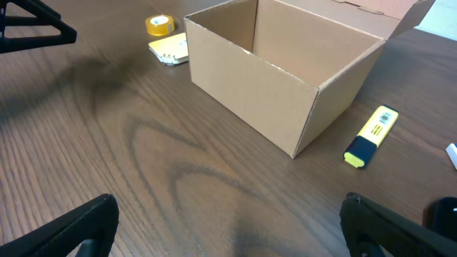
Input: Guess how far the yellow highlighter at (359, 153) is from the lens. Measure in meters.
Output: Approximately 0.252 m
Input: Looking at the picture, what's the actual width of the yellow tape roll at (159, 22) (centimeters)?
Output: Approximately 5.4 cm
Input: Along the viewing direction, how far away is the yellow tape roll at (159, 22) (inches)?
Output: Approximately 17.8 in
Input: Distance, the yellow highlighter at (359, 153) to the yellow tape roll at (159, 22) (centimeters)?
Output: Approximately 41.4 cm
